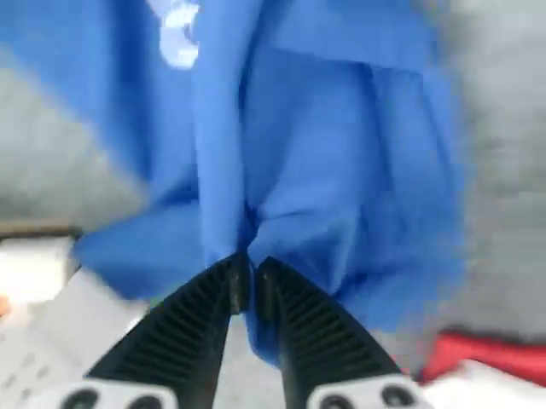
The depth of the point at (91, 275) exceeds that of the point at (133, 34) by 73 mm.
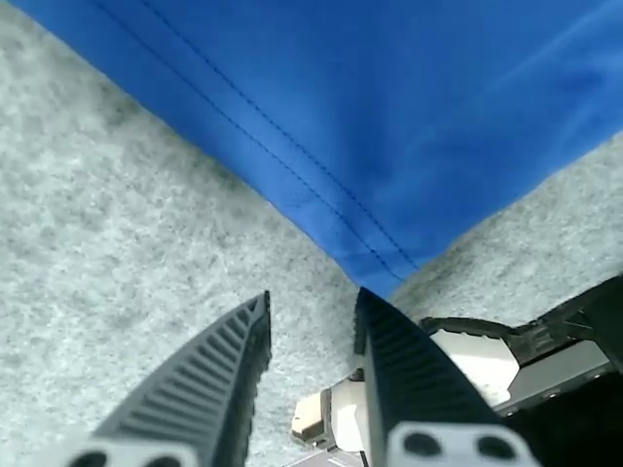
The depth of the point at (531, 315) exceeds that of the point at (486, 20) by 106 mm.
